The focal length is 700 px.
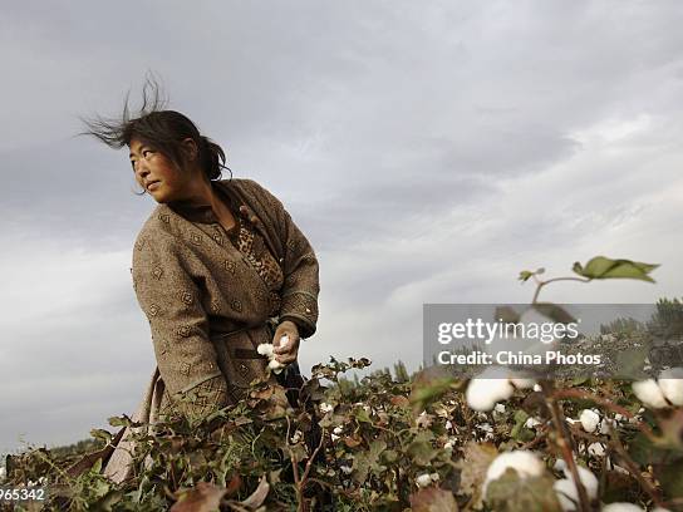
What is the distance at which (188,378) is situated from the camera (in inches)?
104

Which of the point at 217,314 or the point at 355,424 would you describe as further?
the point at 217,314

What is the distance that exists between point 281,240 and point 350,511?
155cm

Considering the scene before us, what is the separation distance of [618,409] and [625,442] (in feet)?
3.05

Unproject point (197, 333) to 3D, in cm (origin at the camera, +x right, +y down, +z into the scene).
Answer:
(-54, 29, 268)

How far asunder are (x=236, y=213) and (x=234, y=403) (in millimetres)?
902

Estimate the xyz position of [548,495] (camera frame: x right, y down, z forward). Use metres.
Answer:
(0.23, 0.27, 0.79)

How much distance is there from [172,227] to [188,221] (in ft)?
0.32

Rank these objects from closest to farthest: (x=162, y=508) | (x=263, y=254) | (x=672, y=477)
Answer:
(x=672, y=477), (x=162, y=508), (x=263, y=254)

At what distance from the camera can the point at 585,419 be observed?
1611mm

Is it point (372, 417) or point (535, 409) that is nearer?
point (535, 409)

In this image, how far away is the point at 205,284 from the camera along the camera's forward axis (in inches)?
111

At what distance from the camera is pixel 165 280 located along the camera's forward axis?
8.94 feet

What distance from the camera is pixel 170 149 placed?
2917mm

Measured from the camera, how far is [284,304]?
10.1 ft

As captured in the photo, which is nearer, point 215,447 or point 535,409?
point 535,409

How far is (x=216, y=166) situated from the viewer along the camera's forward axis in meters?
3.30

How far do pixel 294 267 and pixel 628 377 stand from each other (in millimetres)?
2347

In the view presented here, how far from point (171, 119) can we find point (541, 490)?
2.65 metres

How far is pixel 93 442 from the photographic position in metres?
6.80

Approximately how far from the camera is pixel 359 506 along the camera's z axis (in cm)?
176

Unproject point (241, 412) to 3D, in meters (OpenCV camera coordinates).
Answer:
(-0.28, 0.44, 1.97)

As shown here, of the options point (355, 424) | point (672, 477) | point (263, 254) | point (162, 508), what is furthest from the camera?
point (263, 254)
